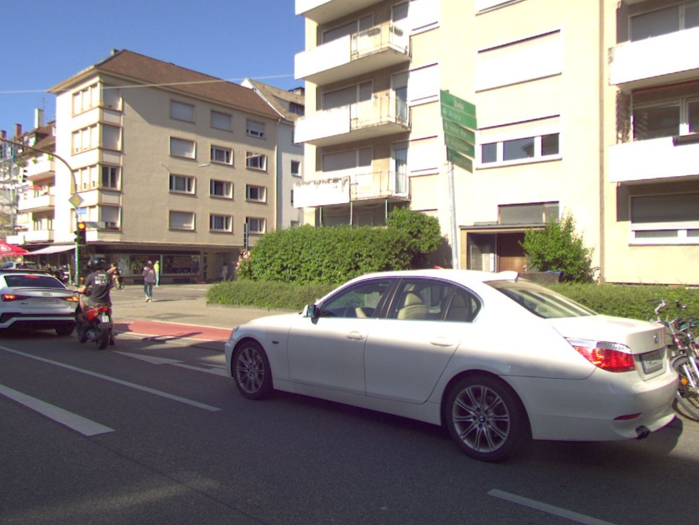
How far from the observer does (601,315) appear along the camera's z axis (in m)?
4.09

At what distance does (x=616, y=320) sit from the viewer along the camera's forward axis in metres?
3.96

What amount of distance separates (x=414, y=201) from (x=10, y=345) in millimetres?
15243

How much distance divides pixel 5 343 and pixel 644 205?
17.2 meters

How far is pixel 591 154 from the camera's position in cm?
1758

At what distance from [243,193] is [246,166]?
8.13ft

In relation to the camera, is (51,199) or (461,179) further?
(51,199)

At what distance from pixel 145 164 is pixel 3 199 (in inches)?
844

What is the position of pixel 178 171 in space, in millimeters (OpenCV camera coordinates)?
(-13197, -6850, 42568)

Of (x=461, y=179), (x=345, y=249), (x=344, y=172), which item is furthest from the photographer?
(x=344, y=172)

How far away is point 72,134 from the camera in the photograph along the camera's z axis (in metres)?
40.7

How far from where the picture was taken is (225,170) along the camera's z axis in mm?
45940

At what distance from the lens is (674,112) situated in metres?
20.0

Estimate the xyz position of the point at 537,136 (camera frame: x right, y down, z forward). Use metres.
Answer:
(6.35, -4.13, 18.88)

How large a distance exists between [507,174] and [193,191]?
98.9 ft

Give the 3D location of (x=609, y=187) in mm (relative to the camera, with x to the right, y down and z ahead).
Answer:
(8184, -2290, 17725)

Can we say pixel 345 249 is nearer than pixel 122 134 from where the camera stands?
Yes

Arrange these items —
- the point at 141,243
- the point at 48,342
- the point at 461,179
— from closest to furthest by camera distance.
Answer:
1. the point at 48,342
2. the point at 461,179
3. the point at 141,243

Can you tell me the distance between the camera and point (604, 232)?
17725 millimetres

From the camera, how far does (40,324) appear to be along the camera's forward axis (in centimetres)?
1150

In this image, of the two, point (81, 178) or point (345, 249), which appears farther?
point (81, 178)

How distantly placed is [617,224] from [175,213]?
109 feet

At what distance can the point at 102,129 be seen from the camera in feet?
126
